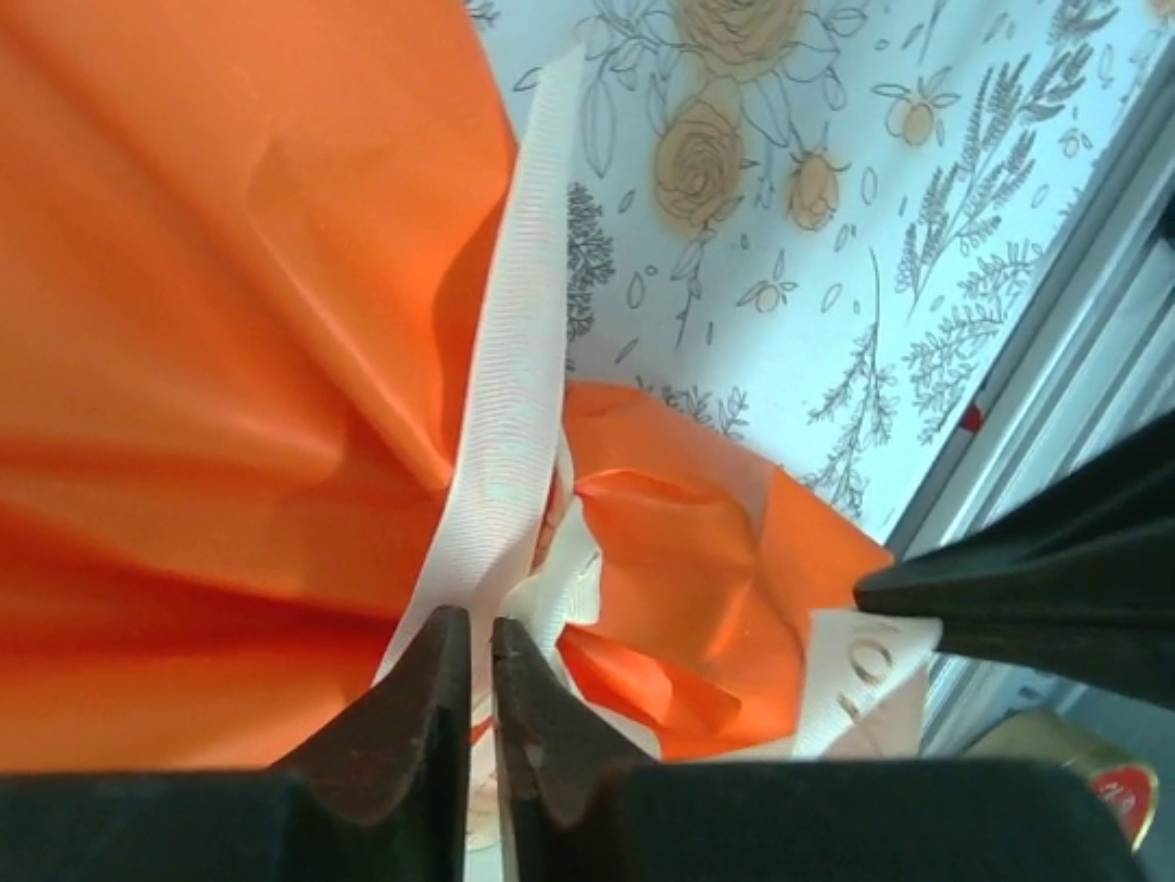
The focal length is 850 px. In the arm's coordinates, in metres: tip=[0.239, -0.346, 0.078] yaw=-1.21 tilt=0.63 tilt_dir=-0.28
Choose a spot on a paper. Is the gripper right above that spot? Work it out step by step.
Paper: at (114, 326)
Going straight down, the gripper lands at: (469, 619)
Gap right in the image ≈ -0.052 m
Gap up in the image ≈ 0.050 m
Image right, in the arm's axes = (cos(yaw), sin(yaw)) = (cos(-1.21), sin(-1.21)) = (0.353, -0.936)
Image up, in the arm's axes = (-sin(yaw), cos(yaw)) = (0.936, 0.353)
Move = gap right × image right + gap up × image up = -0.052 × (0.353, -0.936) + 0.050 × (0.936, 0.353) = (0.028, 0.066) m
Target = tip + move = (0.239, -0.346) + (0.028, 0.066) = (0.267, -0.280) m
Distance to move = √(0.028² + 0.066²) = 0.072 m
Lined up (within 0.02 m)? 0.072 ≥ 0.02, so no
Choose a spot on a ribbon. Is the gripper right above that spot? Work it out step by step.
Ribbon: at (515, 392)
Going straight down, the gripper lands at: (469, 619)
Gap right in the image ≈ 0.010 m
Gap up in the image ≈ 0.040 m
Image right, in the arm's axes = (cos(yaw), sin(yaw)) = (cos(-1.21), sin(-1.21)) = (0.353, -0.936)
Image up, in the arm's axes = (-sin(yaw), cos(yaw)) = (0.936, 0.353)
Move = gap right × image right + gap up × image up = 0.010 × (0.353, -0.936) + 0.040 × (0.936, 0.353) = (0.041, 0.005) m
Target = tip + move = (0.239, -0.346) + (0.041, 0.005) = (0.280, -0.341) m
Distance to move = √(0.041² + 0.005²) = 0.041 m
Lined up (within 0.02 m)? 0.041 ≥ 0.02, so no
